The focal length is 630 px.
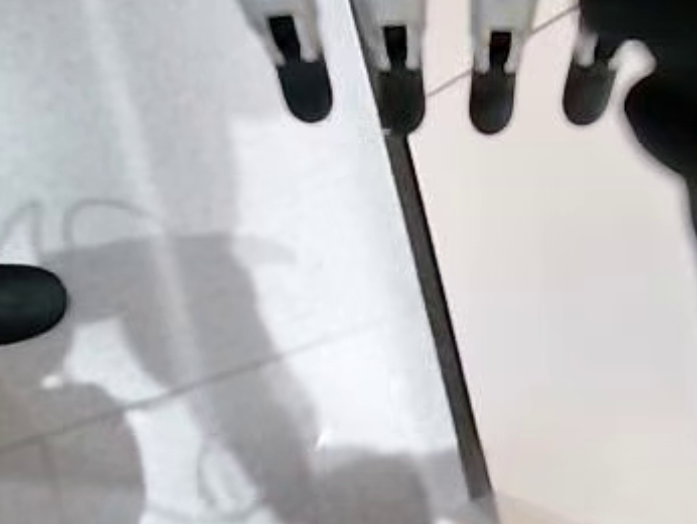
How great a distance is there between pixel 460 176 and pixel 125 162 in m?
0.32

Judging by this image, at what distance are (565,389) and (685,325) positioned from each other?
0.16 m

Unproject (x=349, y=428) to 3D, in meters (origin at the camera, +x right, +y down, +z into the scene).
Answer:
(0.002, 0.187, 0.711)

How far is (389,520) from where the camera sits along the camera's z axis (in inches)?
28.26

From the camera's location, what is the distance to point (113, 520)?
0.62m

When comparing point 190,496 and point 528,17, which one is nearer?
point 528,17

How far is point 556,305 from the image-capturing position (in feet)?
1.77

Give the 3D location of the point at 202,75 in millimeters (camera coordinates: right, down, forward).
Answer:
(-141, -186, 696)

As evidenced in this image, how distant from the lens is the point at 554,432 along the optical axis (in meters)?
0.57

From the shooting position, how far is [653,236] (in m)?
0.43

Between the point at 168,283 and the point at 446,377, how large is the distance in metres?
0.33

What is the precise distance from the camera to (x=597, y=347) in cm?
50.1

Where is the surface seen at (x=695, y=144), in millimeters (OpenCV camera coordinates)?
(36, -12, 61)

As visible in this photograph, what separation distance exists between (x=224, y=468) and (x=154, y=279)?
20.0 cm

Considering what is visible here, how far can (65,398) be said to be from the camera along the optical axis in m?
0.62

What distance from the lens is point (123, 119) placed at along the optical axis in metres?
0.67

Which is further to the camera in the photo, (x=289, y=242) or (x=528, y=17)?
(x=289, y=242)

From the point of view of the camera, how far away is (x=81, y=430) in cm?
62.3

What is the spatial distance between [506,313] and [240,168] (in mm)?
314

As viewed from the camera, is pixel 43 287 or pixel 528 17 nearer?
pixel 528 17

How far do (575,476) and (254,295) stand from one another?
37.3 centimetres
